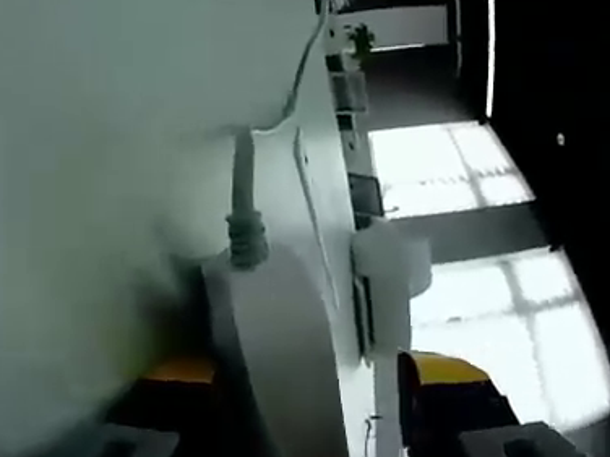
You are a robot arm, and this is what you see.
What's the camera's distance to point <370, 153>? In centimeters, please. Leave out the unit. 422.9
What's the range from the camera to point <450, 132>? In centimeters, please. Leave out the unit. 423.6
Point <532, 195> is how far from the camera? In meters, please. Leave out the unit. 3.161
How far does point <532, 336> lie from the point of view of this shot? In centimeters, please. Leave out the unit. 224.9
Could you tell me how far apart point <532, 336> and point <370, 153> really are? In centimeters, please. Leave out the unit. 292.0
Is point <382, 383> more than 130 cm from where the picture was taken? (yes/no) Yes
